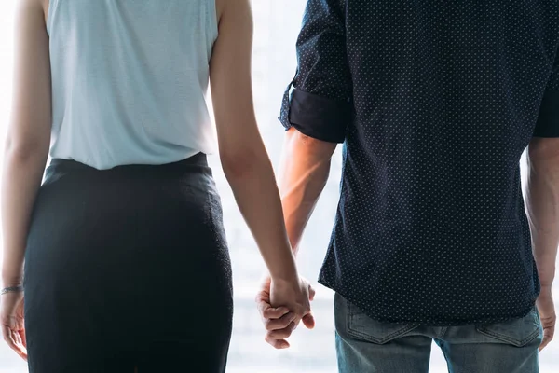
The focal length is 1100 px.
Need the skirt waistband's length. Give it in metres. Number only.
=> 0.28
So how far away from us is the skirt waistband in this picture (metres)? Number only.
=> 1.93
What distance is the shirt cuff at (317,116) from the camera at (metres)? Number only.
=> 2.10
